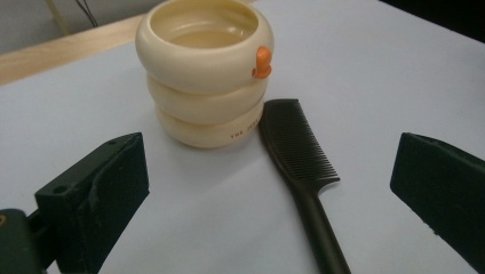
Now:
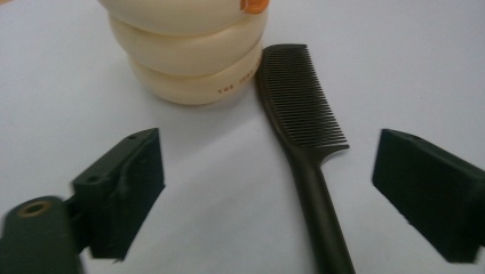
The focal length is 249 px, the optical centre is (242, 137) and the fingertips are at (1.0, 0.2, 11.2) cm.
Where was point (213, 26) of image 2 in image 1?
[230, 88]
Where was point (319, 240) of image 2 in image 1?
[322, 256]
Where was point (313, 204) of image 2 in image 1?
[315, 227]
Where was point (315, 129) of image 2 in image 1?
[310, 166]
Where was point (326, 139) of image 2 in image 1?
[321, 174]
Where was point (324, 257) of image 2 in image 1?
[327, 271]
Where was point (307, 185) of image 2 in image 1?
[308, 211]
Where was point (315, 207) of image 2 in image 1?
[316, 228]
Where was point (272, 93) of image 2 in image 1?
[273, 135]
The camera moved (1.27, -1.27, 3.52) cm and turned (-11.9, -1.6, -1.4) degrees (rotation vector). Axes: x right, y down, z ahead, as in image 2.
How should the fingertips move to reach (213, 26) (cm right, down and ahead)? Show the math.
Match in image 1: (230, 88)
Lens distortion: small
Corrected for the turn = (230, 88) rotated by (11.9, 1.6, 1.4) degrees = (238, 31)
Parallax in x = 238 - 213 = 25 px
Pixels from centre = 238 - 242 = -4 px
Depth = (focal length * move right - pixels from centre * move ahead) / parallax = (249 * 1.27 - (-4) * 3.52) / 25 = (316.23 - (-14.08)) / 25 = 330.31 / 25 = 13.2 cm
Right of the camera = (x - centre x) * depth / focal length = (213 - 242) * 13.2 / 249 = -1.5 cm
Down from the camera = (y - centre y) * depth / focal length = (26 - 137) * 13.2 / 249 = -5.9 cm
Offset = (right, down, depth) - fingertips = (-1.5, -5.9, 13.2) - (1.0, 0.2, 11.2) = (-2.5, -6.1, 2.0) cm
If I closed now, would that point be between the fingertips? no
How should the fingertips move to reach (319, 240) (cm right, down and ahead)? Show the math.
Match in image 1: (322, 256)
Lens distortion: small
Corrected for the turn = (322, 256) rotated by (11.9, 1.6, 1.4) degrees = (321, 200)
Parallax in y = 200 - 240 = -40 px
Pixels from centre = 200 - 137 = 63 px
Depth = (focal length * move down - pixels from centre * move ahead) / parallax = (249 * (-1.27) - 63 * 3.52) / (-40) = (-316.23 - 221.76) / (-40) = -537.99 / (-40) = 13.4 cm
Right of the camera = (x - centre x) * depth / focal length = (319 - 242) * 13.4 / 249 = 4.1 cm
Down from the camera = (y - centre y) * depth / focal length = (240 - 137) * 13.4 / 249 = 5.5 cm
Offset = (right, down, depth) - fingertips = (4.1, 5.5, 13.4) - (1.0, 0.2, 11.2) = (3.1, 5.3, 2.2) cm
If I closed now, would that point be between the fingertips? no
